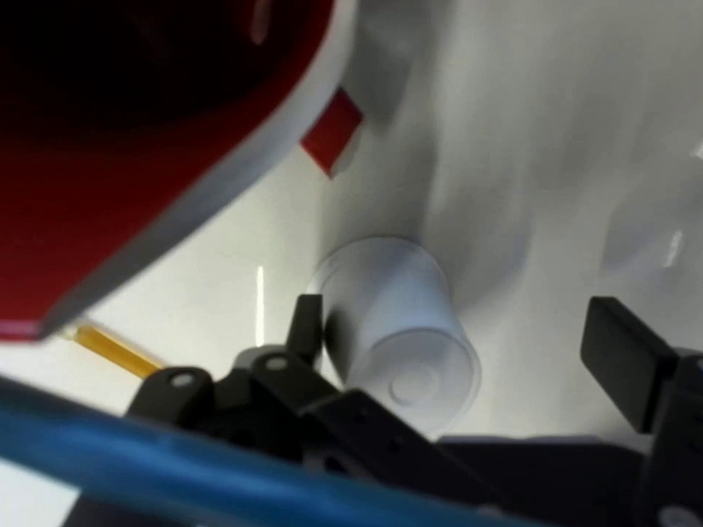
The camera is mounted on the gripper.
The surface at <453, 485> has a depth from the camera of 7 cm.
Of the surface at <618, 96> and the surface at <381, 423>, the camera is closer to the surface at <381, 423>.
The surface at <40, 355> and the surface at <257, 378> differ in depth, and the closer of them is the surface at <257, 378>.
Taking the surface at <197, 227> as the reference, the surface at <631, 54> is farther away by 10 cm.
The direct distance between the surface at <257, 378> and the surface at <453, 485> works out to 5 cm.
